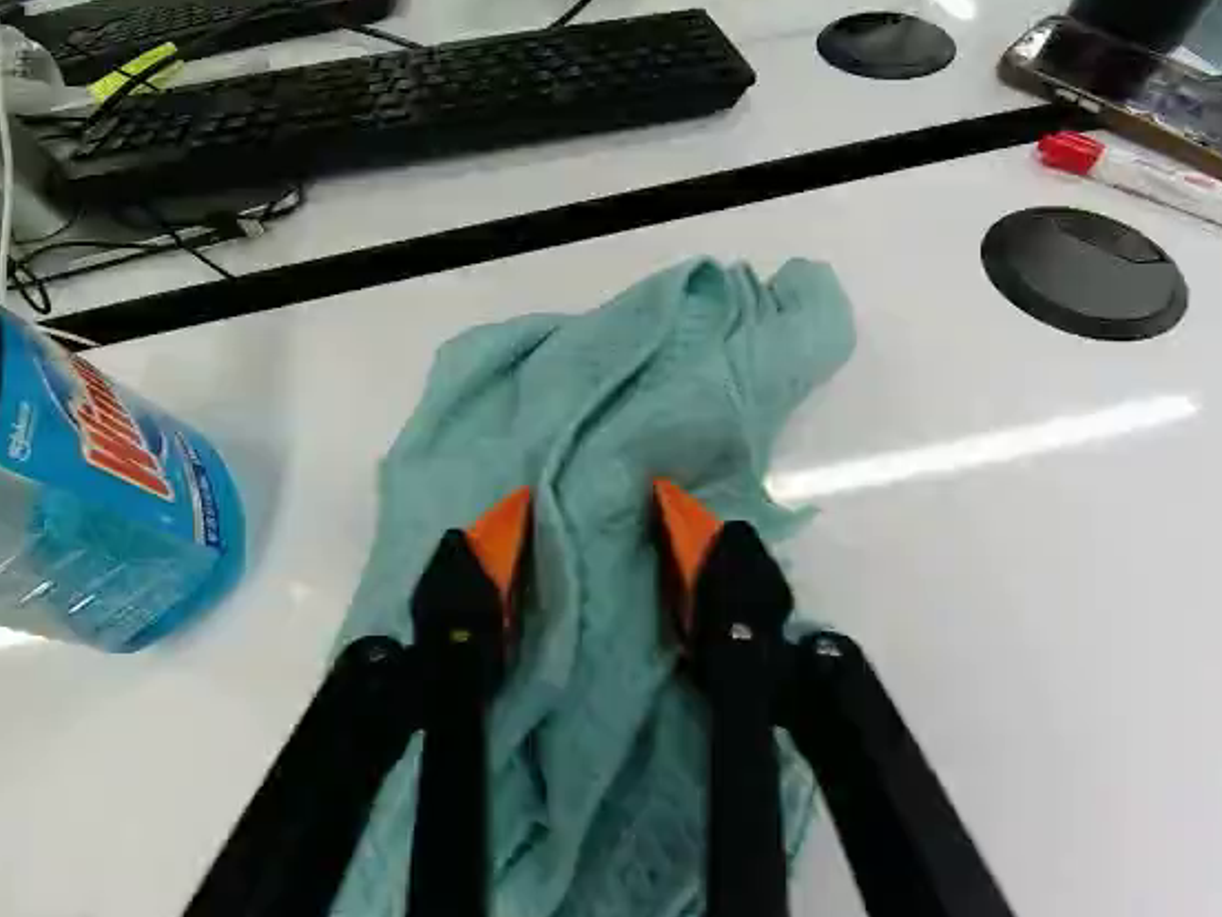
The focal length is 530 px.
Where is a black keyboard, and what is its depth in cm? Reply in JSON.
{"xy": [412, 111], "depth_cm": 32.6}
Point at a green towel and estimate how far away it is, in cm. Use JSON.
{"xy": [620, 399], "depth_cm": 19.8}
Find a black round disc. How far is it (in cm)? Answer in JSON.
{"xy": [1085, 273], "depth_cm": 25.0}
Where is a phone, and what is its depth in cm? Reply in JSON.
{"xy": [1152, 87], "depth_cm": 29.9}
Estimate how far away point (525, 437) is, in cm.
20.3
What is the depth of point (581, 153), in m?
0.335
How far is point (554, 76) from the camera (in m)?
0.334
